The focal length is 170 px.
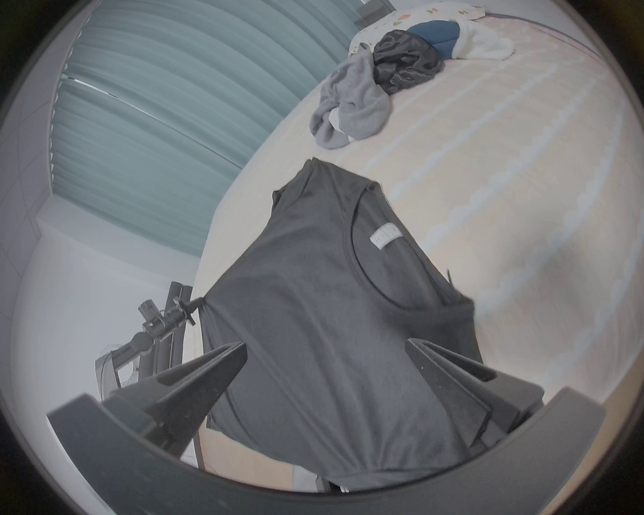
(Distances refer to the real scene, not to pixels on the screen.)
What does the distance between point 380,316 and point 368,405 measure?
88 mm

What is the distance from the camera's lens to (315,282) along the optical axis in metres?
0.231

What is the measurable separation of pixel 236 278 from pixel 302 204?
264 millimetres

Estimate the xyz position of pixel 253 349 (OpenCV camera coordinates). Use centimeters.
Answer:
(-12.1, 16.4, 27.7)

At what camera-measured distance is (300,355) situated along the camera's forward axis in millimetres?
205

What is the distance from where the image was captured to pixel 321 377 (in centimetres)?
17.3

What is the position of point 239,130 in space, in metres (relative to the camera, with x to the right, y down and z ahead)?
(-0.677, -1.047, 1.150)

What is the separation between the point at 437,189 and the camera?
16.0 cm

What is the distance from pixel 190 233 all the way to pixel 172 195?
59.8 centimetres

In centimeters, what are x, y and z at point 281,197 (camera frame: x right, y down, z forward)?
(-9.3, -14.1, 38.6)

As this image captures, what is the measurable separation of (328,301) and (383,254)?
8.6cm

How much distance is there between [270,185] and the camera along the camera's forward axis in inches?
20.65

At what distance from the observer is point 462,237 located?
0.131 meters

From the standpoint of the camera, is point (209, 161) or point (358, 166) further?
point (209, 161)

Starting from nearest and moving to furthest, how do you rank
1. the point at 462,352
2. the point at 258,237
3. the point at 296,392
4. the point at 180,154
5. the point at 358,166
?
the point at 462,352
the point at 296,392
the point at 358,166
the point at 258,237
the point at 180,154

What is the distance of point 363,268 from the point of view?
7.57 inches

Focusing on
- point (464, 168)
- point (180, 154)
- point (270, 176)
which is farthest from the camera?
point (180, 154)

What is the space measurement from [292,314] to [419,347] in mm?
190

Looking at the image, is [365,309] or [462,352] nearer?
[462,352]

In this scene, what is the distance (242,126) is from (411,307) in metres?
1.651

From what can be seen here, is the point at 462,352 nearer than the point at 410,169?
Yes

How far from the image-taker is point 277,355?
232 mm

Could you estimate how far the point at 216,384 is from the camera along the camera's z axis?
60 millimetres
